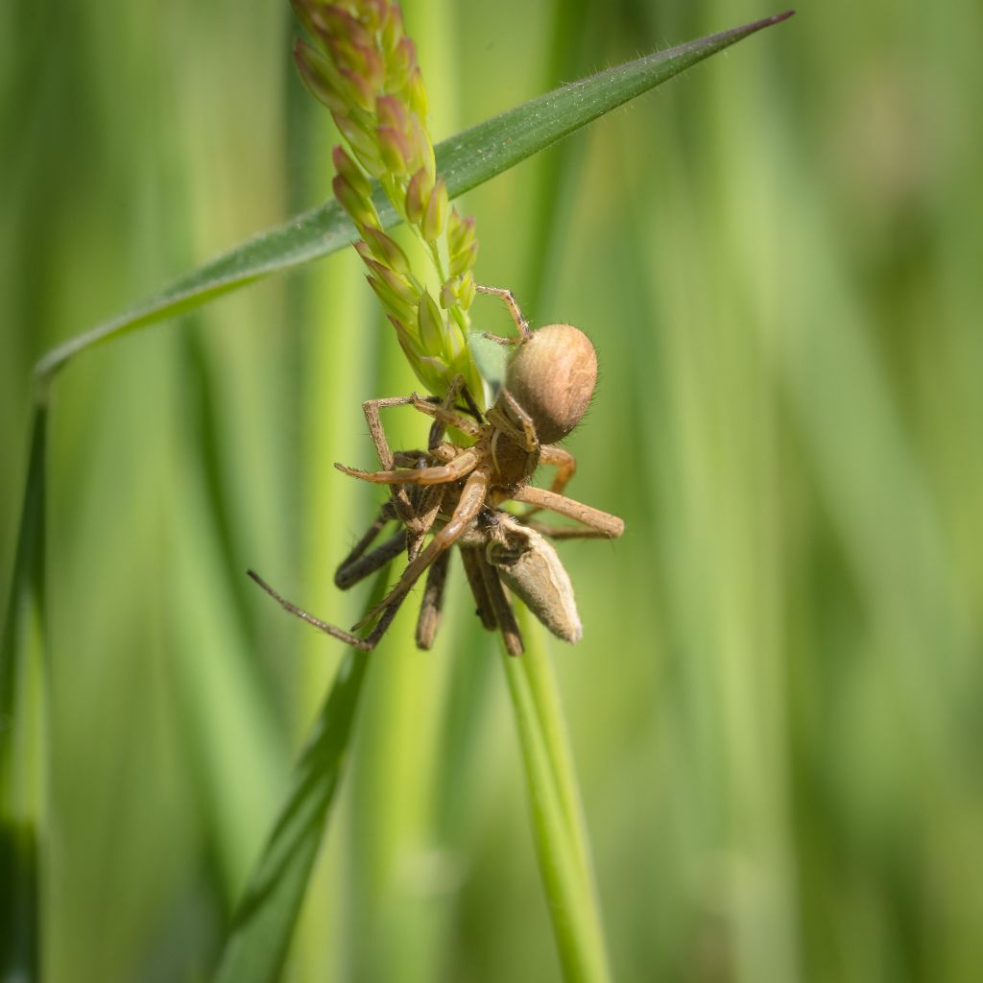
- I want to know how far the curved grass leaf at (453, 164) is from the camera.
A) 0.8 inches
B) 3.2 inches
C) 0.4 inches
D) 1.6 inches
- B
